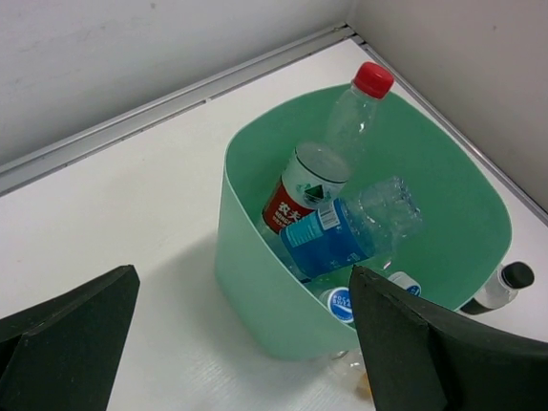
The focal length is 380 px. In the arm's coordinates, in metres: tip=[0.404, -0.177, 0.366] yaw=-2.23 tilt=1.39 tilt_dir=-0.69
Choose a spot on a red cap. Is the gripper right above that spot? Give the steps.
Red cap: pixel (372, 79)
Where the gripper would land: (202, 384)
Error right in the picture: about 0.114 m
Error up in the picture: about 0.199 m
Picture right, in the arm's axes = (cos(yaw), sin(yaw)) = (cos(-2.23), sin(-2.23)) = (-0.612, -0.790)
Picture up, in the arm's axes = (-sin(yaw), cos(yaw)) = (0.790, -0.612)
Move = error right * picture right + error up * picture up = 0.114 * (-0.612, -0.790) + 0.199 * (0.790, -0.612) = (0.087, -0.212) m
New position = tip + move = (0.404, -0.177) + (0.087, -0.212) = (0.491, -0.389) m
Distance to move = sqrt(0.087^2 + (-0.212)^2) = 0.229 m
Lined up (within 0.02 m)? 0.229 >= 0.02, so no
